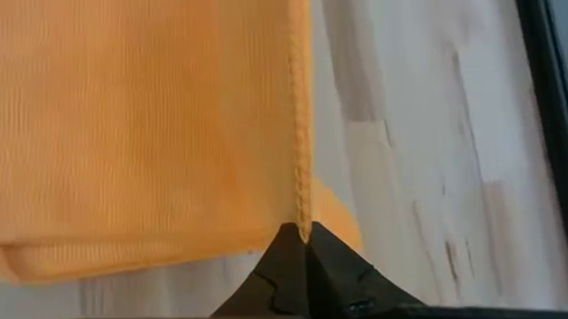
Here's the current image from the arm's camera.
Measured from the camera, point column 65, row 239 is seventeen centimetres away.
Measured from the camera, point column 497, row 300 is thirty centimetres away.
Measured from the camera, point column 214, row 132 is twenty centimetres away.
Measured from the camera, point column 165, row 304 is twenty centimetres away.
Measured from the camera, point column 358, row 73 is twenty-eight centimetres away.
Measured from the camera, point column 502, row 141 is thirty-four centimetres away.
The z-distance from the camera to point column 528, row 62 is thirty-seven centimetres.
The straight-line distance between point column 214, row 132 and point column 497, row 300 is twenty-six centimetres.
